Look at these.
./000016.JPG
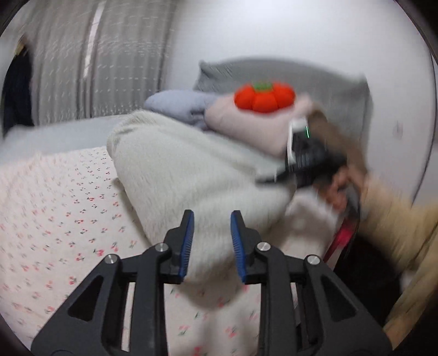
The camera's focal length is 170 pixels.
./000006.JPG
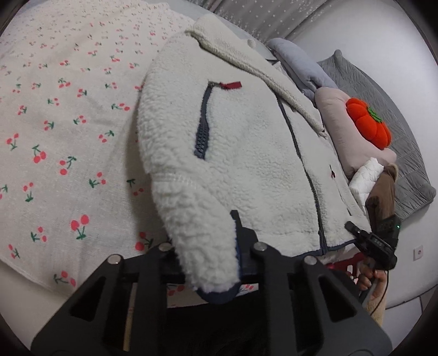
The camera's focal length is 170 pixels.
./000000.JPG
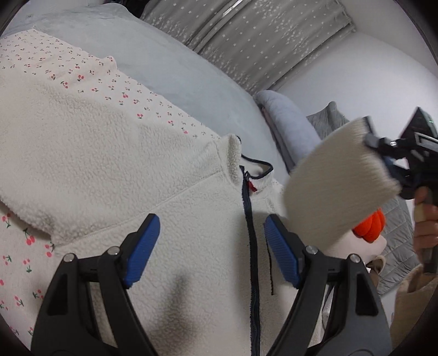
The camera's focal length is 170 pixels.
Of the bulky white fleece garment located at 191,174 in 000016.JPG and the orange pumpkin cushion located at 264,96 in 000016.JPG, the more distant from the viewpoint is the orange pumpkin cushion.
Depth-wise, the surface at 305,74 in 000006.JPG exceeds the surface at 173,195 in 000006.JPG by 65.0 centimeters.
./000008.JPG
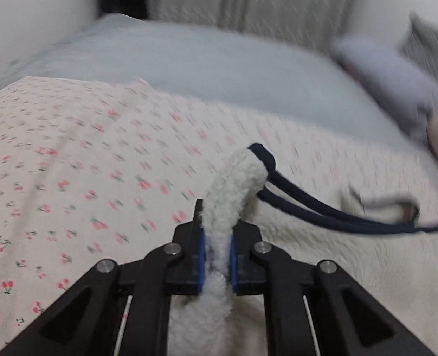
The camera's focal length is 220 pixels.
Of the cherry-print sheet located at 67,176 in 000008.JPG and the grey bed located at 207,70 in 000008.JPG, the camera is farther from the grey bed.
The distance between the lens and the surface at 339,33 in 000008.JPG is 163.6 centimeters.
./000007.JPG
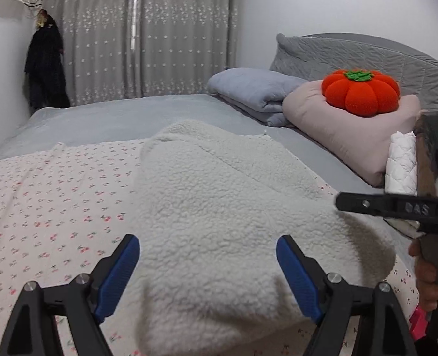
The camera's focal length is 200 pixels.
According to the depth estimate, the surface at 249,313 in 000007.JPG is 10.6 centimeters from the camera.
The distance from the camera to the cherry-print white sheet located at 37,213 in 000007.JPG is 25.3 centimeters.
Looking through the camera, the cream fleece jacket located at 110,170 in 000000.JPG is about 16.7 centimeters away.
